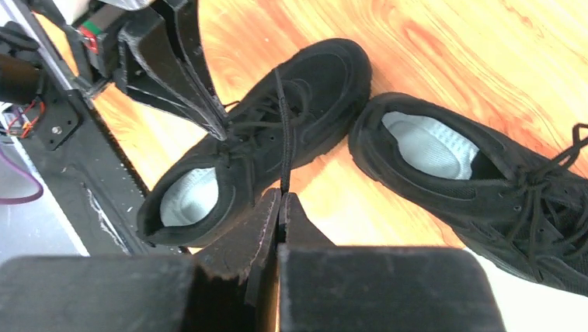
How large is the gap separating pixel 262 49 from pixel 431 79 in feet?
0.628

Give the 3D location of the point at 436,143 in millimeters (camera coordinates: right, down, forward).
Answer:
(119, -19, 277)

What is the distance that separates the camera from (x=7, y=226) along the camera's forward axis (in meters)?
0.491

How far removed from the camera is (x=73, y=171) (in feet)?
1.500

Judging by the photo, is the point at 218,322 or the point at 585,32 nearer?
the point at 218,322

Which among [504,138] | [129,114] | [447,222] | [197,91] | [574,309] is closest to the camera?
[197,91]

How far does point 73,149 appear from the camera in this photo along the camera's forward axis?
458 mm

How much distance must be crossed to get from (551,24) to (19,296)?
41.7cm

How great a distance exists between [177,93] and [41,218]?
406mm

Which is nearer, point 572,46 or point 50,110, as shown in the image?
point 572,46

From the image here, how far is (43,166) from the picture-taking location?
1.546 ft

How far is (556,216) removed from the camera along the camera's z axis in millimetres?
243

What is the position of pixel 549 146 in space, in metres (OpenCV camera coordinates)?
(0.244, -0.019, 0.313)

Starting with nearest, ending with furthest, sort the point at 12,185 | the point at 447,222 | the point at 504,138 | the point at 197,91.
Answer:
the point at 197,91
the point at 504,138
the point at 447,222
the point at 12,185

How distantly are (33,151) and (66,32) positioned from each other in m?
0.411

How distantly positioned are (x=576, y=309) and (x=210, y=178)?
1.185 ft

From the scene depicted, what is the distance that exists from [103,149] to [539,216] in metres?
0.484

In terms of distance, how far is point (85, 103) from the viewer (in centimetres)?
46.4

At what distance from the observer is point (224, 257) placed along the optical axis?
7.6 cm

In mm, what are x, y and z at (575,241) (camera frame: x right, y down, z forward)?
(209, 56, 245)

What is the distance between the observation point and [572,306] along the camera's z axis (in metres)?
0.309

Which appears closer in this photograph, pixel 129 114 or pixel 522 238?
pixel 522 238

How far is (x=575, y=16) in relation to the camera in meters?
0.305
